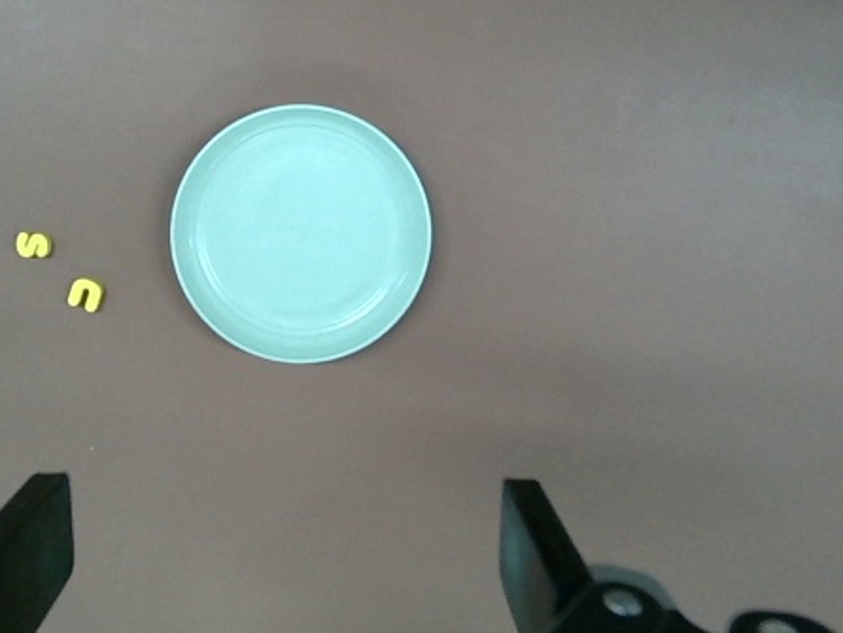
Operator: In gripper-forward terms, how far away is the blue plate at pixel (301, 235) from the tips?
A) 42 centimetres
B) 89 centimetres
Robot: A)
